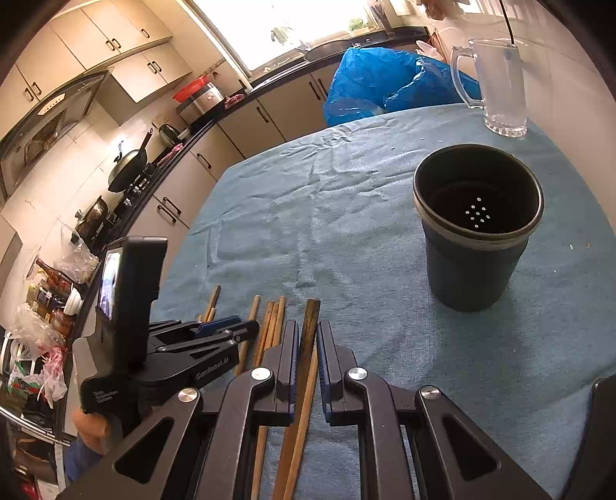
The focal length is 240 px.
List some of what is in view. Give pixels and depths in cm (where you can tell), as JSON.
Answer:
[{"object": "glass mug", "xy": [497, 85]}, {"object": "blue plastic bag", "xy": [385, 81], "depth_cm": 50.2}, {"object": "dark perforated holder", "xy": [477, 223]}]

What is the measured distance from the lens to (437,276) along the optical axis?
0.498ft

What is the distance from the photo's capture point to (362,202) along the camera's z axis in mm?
272

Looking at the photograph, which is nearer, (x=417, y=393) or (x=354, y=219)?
(x=417, y=393)

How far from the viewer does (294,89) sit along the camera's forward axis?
1.09 m

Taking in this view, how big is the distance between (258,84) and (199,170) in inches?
36.32

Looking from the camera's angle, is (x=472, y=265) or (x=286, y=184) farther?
(x=286, y=184)

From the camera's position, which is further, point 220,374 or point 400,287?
point 400,287

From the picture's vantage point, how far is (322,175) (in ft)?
1.12

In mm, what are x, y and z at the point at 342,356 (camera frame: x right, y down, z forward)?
(15, 36, 90)

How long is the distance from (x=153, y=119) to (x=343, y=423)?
2.19 metres

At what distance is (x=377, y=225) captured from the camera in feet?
0.80

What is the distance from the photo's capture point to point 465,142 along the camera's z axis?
0.24 m

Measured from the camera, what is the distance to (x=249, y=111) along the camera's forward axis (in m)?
1.24

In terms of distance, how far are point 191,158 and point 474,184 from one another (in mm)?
1402

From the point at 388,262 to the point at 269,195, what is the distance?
24.3 cm

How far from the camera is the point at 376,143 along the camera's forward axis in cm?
32.9

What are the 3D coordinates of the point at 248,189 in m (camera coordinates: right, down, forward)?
(-0.108, -0.151, 0.435)
